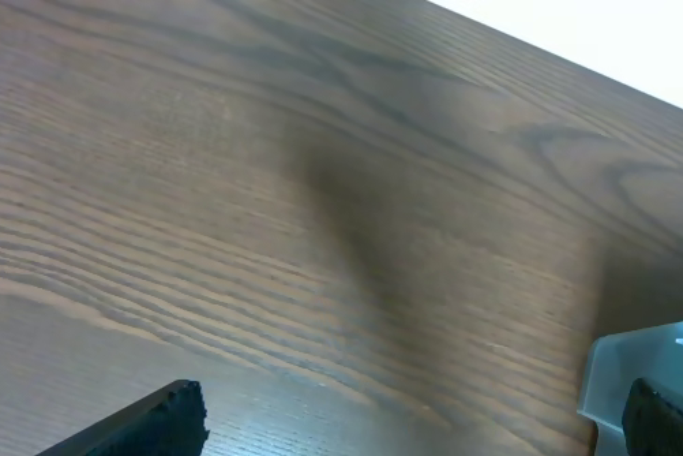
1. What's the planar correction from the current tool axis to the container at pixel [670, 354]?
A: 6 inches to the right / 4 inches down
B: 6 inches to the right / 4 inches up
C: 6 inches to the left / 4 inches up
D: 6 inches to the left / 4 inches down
A
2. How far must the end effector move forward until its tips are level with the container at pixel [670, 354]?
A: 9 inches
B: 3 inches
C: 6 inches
C
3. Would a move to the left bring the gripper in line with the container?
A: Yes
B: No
B
